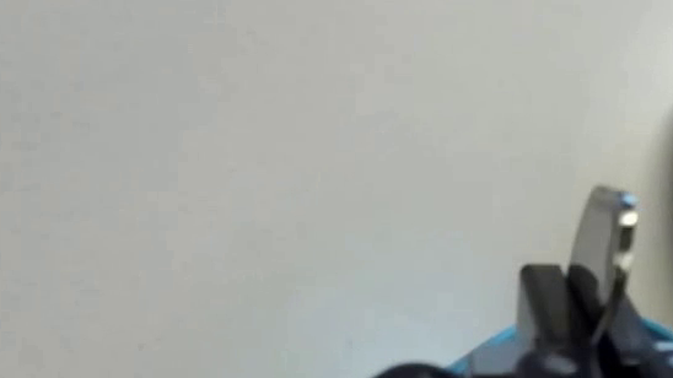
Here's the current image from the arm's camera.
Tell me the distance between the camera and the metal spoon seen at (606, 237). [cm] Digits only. 14.6
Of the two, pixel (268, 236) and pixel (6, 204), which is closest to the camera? pixel (6, 204)
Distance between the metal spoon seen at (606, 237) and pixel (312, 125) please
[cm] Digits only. 13.2
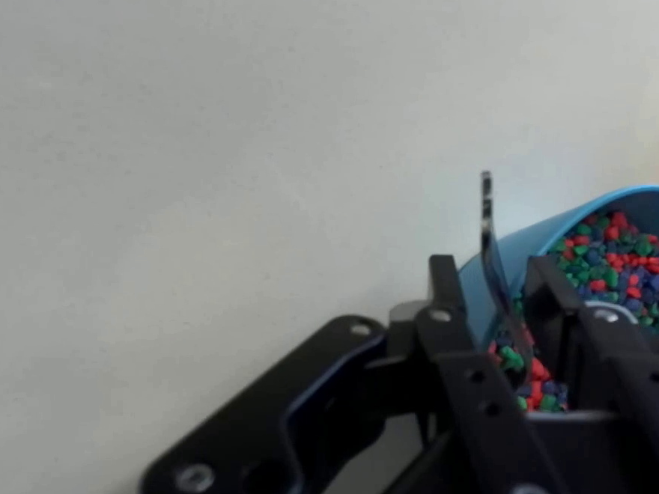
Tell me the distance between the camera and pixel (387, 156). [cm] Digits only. 22.4
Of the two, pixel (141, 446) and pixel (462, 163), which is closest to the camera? pixel (141, 446)
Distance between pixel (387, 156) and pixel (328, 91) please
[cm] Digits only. 3.6
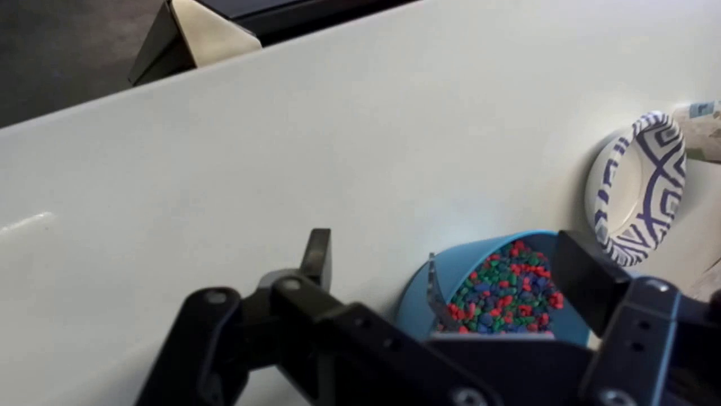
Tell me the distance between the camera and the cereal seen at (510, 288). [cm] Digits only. 29.9
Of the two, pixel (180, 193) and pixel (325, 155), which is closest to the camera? pixel (180, 193)
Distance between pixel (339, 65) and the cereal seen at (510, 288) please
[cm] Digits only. 19.4
